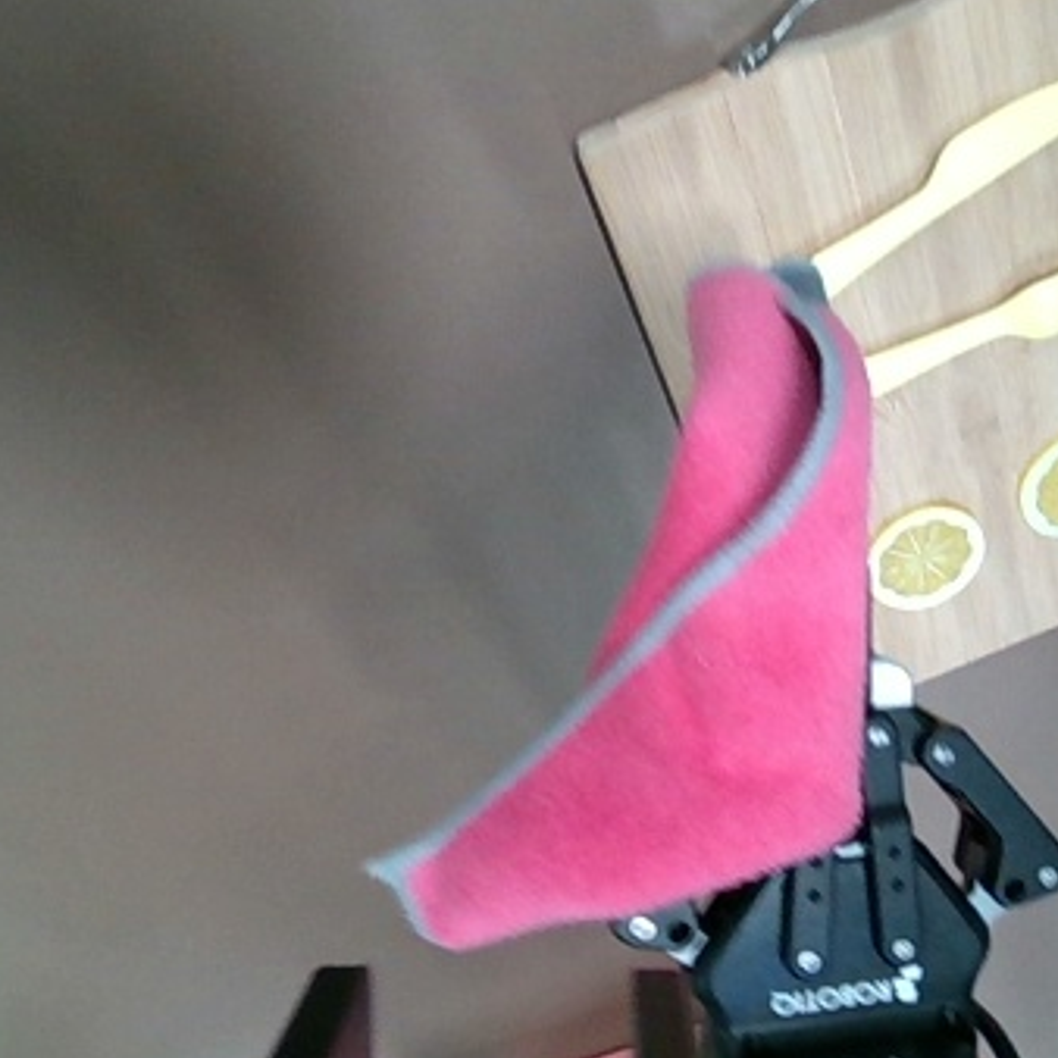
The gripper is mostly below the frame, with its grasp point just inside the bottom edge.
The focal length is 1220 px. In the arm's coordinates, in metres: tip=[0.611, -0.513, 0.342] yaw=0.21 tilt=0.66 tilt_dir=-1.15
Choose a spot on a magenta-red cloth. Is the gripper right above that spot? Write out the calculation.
Magenta-red cloth: at (702, 768)
Spot straight below the gripper: (371, 108)
Gap right in the picture ≈ 0.052 m
Gap up in the picture ≈ -0.051 m
Picture right, in the arm's axes = (cos(yaw), sin(yaw)) = (cos(0.21), sin(0.21)) = (0.978, 0.208)
Picture up, in the arm's axes = (-sin(yaw), cos(yaw)) = (-0.208, 0.978)
Move = gap right * picture right + gap up * picture up = 0.052 * (0.978, 0.208) + (-0.051) * (-0.208, 0.978) = (0.061, -0.039) m
New position = tip + move = (0.611, -0.513) + (0.061, -0.039) = (0.672, -0.552) m
Length of the move = sqrt(0.061^2 + (-0.039)^2) = 0.072 m
Lined up (within 0.02 m)? 0.072 >= 0.02, so no
